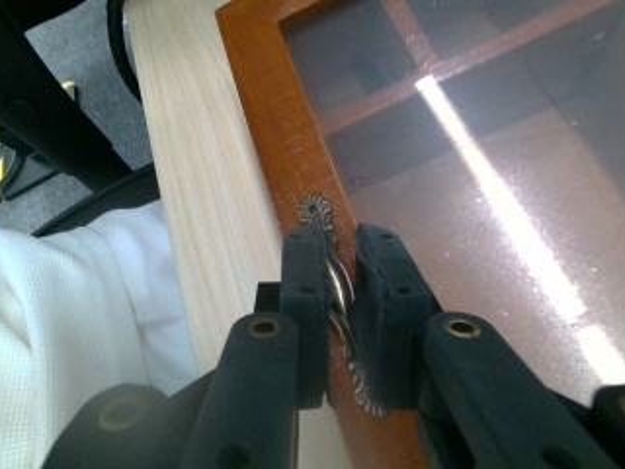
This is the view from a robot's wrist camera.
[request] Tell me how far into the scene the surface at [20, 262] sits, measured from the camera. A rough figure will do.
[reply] 27 cm or so.
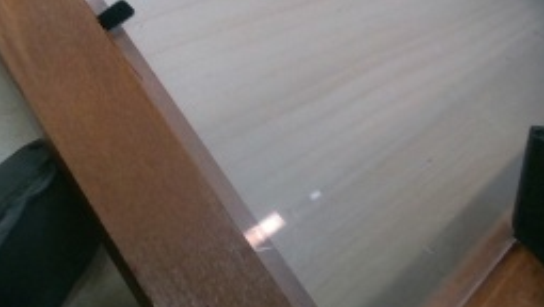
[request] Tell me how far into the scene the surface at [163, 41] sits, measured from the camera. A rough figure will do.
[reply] 12 cm or so.
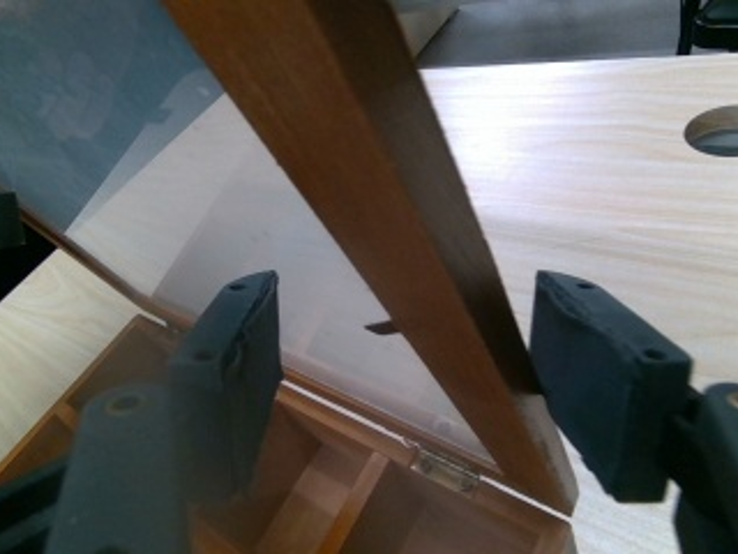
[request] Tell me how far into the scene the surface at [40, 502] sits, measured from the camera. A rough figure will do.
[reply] 6 cm or so.
